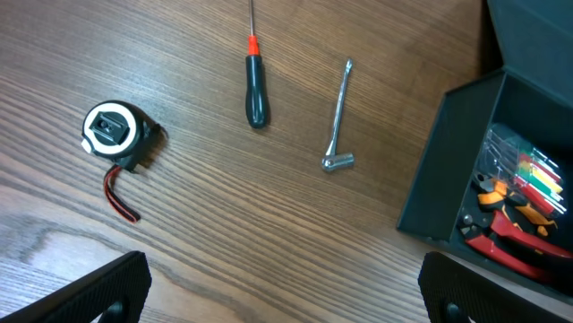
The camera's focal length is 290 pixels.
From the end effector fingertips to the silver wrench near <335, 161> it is twenty-three centimetres.
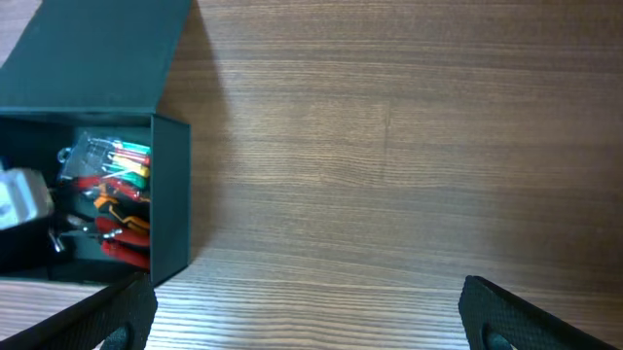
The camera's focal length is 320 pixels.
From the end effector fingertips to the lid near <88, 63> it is thirty-nine centimetres.
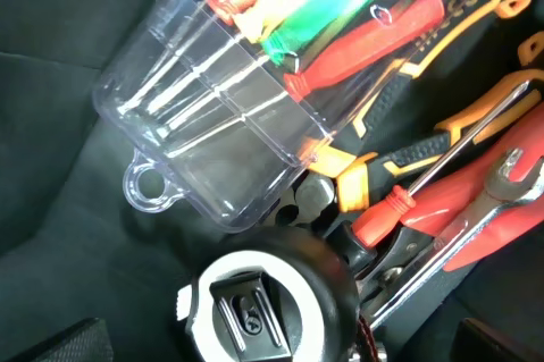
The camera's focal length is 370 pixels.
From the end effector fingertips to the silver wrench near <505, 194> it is eight centimetres.
